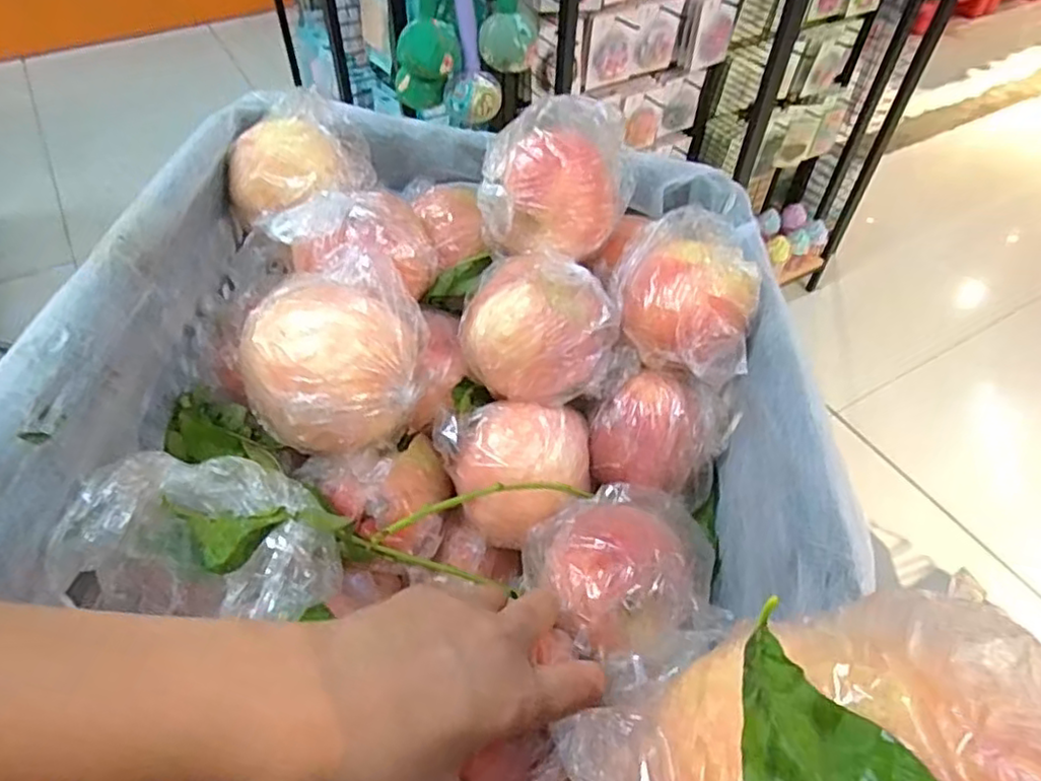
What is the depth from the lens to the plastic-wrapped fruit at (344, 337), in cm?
33.3
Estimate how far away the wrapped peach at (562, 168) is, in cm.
38.6
